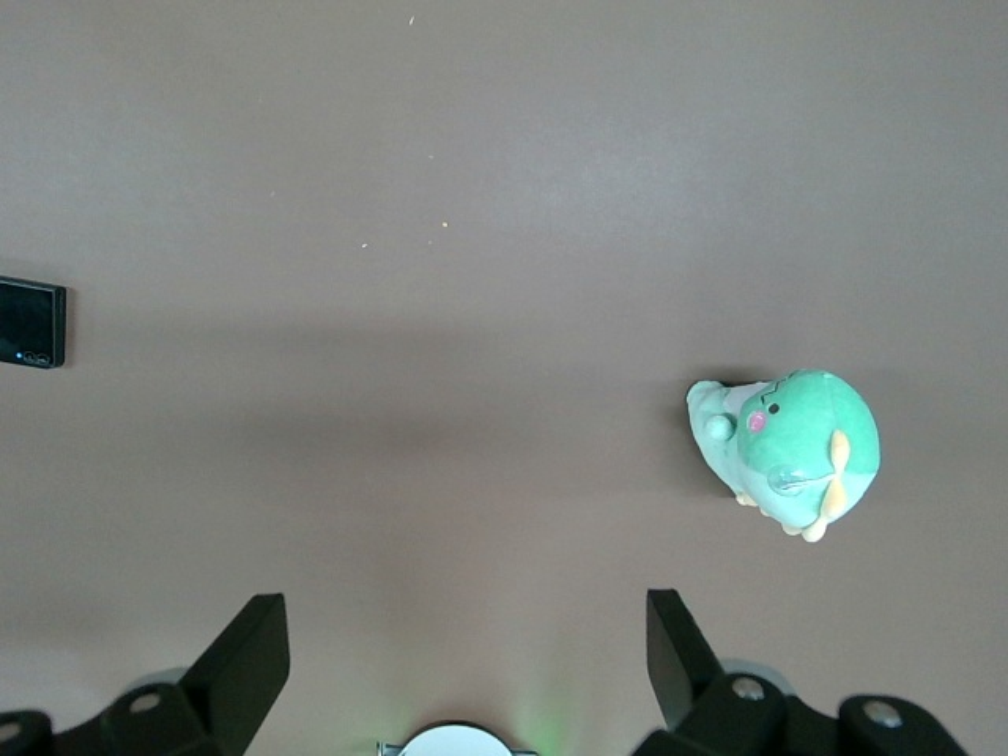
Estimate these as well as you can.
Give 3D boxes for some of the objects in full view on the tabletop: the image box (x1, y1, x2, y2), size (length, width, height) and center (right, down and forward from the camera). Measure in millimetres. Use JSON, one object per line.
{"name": "green plush toy", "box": [687, 370, 880, 542], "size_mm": [119, 92, 184], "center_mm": [225, 41, 524]}

